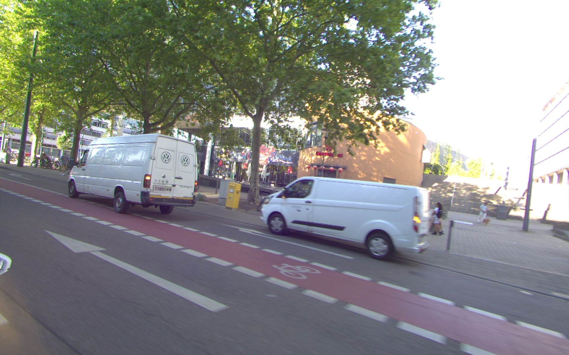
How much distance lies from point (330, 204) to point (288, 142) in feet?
41.6

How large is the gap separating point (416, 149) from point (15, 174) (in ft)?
144

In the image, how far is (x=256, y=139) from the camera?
1815 cm

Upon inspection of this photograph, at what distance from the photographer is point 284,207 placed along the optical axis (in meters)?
9.36

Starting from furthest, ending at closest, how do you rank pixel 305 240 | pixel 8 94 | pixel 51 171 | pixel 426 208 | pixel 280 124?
1. pixel 8 94
2. pixel 51 171
3. pixel 280 124
4. pixel 305 240
5. pixel 426 208

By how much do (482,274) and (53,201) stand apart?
44.9 feet

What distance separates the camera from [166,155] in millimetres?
8901

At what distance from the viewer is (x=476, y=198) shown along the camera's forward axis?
132ft

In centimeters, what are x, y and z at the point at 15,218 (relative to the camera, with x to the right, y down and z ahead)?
(-635, 75, 687)

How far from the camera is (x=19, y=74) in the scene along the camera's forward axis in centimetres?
2527

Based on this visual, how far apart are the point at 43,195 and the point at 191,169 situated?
707cm

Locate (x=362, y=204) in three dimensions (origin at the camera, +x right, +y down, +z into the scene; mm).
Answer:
(2101, 509, 8018)

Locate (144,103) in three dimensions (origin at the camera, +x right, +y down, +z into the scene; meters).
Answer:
(-11.19, -6.30, 23.18)

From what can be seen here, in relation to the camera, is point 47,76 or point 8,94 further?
point 8,94

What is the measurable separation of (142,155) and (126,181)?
1.09m

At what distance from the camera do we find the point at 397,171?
3861 cm

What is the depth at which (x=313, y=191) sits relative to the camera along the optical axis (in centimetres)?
887

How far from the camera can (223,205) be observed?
15653 millimetres

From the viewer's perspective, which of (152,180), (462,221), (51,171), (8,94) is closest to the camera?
(152,180)

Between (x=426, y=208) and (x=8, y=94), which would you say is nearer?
(x=426, y=208)

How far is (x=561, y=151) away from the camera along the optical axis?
50096 mm

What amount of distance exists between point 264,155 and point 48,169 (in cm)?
2896

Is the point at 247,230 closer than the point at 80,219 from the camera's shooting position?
No
